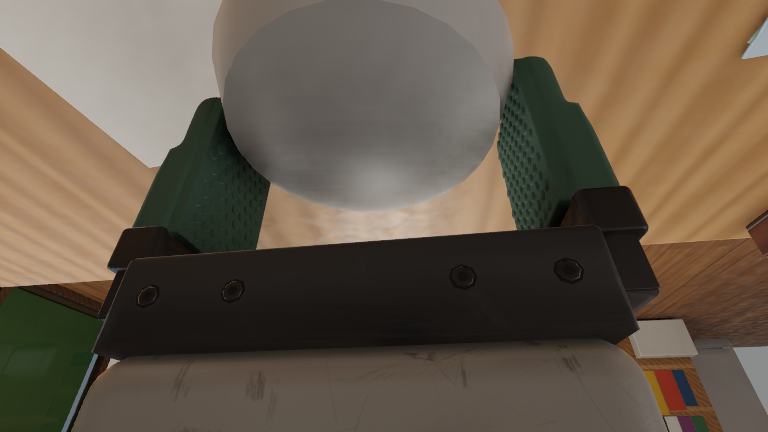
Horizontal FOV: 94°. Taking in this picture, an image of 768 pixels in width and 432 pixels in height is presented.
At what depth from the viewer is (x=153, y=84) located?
31.5 centimetres

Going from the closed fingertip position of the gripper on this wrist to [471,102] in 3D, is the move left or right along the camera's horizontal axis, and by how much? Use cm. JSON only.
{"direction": "right", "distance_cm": 2.6}

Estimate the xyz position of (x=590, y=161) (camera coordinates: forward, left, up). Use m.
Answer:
(0.081, -0.046, 0.012)

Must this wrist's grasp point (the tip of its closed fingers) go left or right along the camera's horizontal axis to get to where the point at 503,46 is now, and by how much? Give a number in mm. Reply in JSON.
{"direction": "right", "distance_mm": 34}

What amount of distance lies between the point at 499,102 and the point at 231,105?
0.069 m

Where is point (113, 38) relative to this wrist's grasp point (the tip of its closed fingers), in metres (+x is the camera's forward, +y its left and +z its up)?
(0.152, 0.207, 0.105)

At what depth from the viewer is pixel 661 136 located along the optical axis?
0.386 meters

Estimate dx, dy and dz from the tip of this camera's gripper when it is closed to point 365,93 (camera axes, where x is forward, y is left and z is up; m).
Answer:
(-0.046, 0.000, -0.005)

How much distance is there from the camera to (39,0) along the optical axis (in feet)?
0.840

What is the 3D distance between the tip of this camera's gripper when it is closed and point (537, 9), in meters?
0.229

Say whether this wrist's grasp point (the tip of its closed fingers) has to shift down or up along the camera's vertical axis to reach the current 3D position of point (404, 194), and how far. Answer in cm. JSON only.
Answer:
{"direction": "down", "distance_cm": 2.6}

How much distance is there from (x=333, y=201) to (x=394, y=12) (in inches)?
2.49

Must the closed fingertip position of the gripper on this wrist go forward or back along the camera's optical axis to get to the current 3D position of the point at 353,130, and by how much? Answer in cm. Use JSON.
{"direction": "back", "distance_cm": 3.7}

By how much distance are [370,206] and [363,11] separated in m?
0.065

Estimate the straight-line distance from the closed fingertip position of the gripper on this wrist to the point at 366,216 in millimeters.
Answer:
390

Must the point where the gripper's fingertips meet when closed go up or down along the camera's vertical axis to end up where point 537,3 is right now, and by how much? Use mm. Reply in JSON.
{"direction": "up", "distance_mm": 128}

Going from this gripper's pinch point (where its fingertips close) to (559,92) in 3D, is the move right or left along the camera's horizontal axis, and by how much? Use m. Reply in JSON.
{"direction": "right", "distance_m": 0.050}

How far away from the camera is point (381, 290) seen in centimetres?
6.4

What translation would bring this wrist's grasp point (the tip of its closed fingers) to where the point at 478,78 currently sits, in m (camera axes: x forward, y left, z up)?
(-0.042, -0.026, 0.000)

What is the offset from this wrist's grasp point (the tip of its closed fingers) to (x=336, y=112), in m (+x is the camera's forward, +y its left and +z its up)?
(-0.042, 0.007, -0.008)
